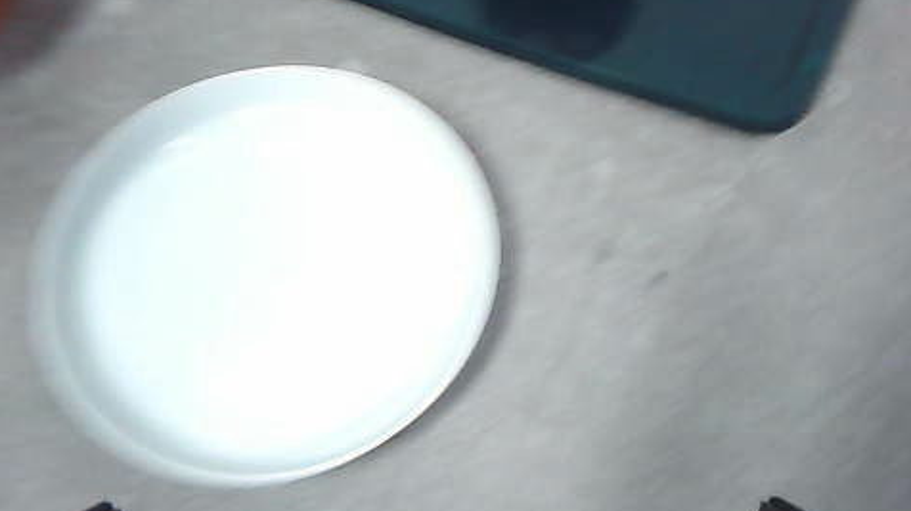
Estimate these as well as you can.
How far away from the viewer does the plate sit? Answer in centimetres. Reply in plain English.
36.2 centimeters, roughly.
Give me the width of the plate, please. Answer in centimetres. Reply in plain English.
I'd estimate 19.9 centimeters.
